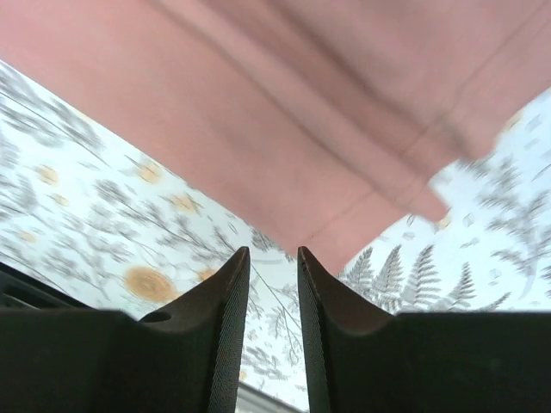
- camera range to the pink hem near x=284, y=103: 171 millimeters
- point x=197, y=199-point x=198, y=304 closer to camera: point x=198, y=304
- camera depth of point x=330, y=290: 95 millimeters
